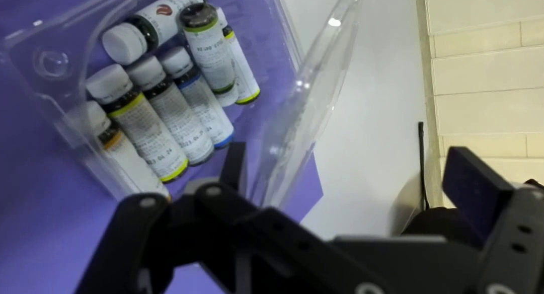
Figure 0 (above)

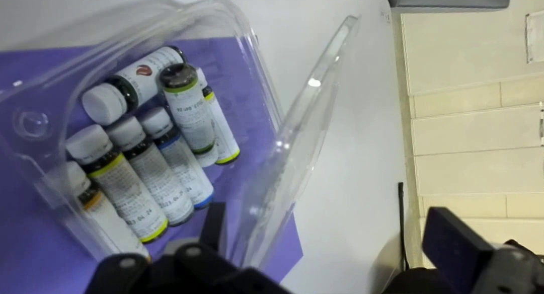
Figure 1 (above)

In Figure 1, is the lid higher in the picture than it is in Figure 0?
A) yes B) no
B) no
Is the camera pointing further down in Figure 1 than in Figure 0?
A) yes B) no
B) no
